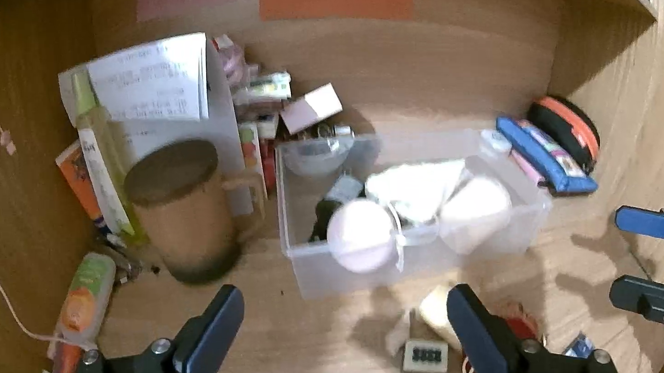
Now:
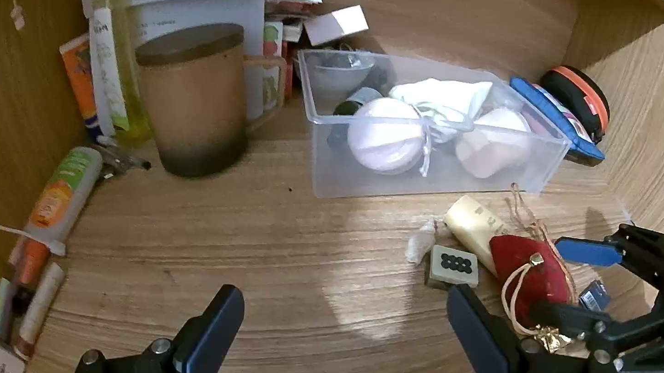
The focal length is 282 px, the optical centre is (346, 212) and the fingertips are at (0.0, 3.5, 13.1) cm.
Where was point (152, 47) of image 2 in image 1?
[137, 188]
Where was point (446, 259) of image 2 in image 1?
[418, 353]
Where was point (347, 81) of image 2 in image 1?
[328, 167]
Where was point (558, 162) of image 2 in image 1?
[544, 216]
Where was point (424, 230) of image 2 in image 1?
[400, 324]
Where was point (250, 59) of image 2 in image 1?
[227, 179]
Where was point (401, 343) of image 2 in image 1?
out of view
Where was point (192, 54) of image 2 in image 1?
[171, 197]
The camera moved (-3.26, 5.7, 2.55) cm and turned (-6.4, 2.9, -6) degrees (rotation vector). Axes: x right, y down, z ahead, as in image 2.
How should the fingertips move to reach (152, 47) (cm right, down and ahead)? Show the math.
Same point in image 1: (137, 188)
Lens distortion: too large to triangulate
Estimated depth ~ 14.3 cm
Right of the camera ~ -14.2 cm
Down from the camera ~ -12.1 cm
Offset = (right, down, depth) - fingertips = (-14.2, -12.1, 14.3) - (0.0, 3.5, 13.1) = (-14.2, -15.6, 1.2) cm
If I closed now, would that point be between the fingertips? no
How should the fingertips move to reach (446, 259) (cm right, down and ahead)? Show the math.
Same point in image 1: (418, 353)
Lens distortion: too large to triangulate
Estimated depth ~ 17.5 cm
Right of the camera ~ 6.6 cm
Down from the camera ~ 3.1 cm
Offset = (right, down, depth) - fingertips = (6.6, 3.1, 17.5) - (0.0, 3.5, 13.1) = (6.6, -0.4, 4.4) cm
If I closed now, would that point be between the fingertips? no
